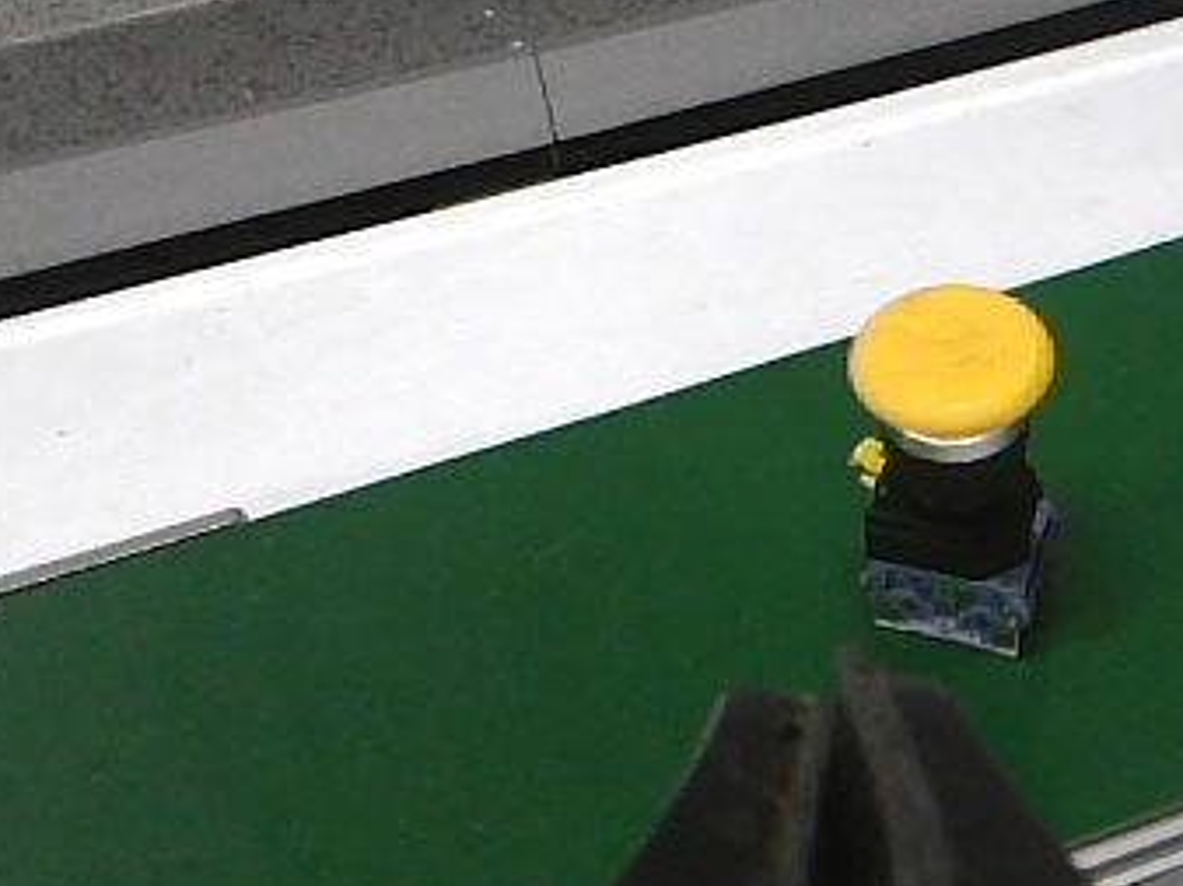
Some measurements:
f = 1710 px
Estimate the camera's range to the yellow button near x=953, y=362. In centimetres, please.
31.5 cm
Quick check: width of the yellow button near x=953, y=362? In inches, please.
1.5 in
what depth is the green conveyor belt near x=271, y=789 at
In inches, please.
13.8 in
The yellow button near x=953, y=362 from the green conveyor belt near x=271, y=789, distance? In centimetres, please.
16.5 cm
